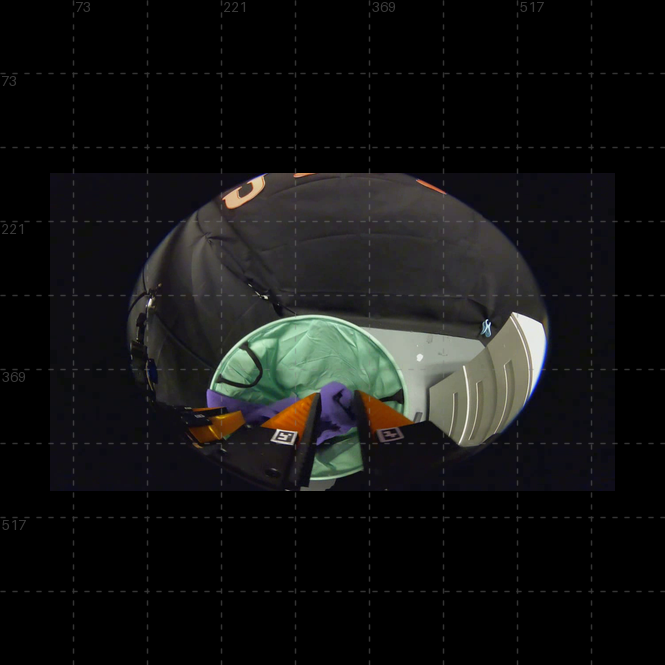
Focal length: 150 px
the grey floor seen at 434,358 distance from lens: 82.1 cm
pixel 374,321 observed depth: 96.8 cm
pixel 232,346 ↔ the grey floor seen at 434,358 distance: 131.6 cm
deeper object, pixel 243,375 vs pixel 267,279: pixel 267,279
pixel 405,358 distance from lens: 90.0 cm
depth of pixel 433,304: 70.2 cm
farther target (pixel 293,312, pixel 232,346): pixel 293,312
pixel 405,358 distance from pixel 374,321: 38.1 cm
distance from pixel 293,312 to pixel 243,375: 74.8 cm
